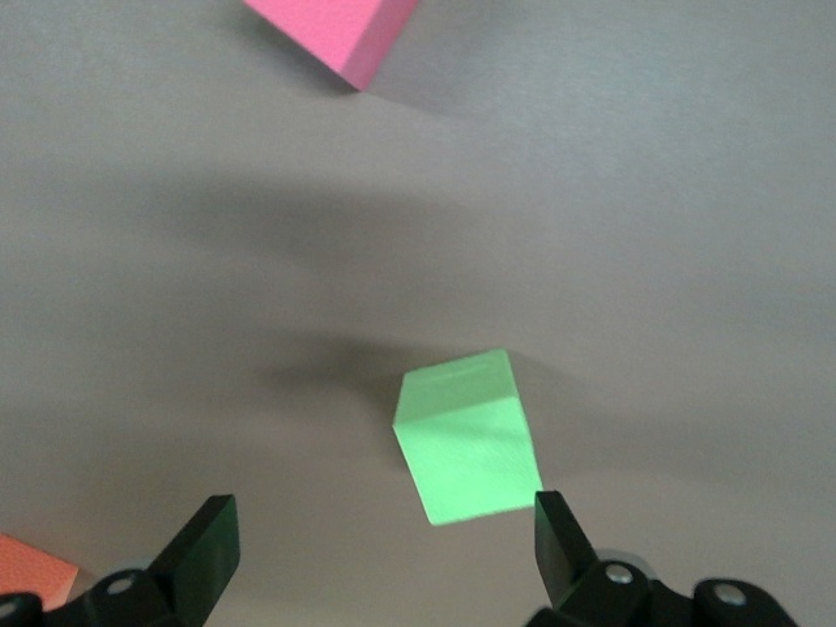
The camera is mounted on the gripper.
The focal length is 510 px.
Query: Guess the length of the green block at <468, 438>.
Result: 8.3 cm
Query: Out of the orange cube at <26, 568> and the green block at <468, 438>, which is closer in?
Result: the green block
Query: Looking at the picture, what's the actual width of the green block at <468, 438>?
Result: 5.7 cm
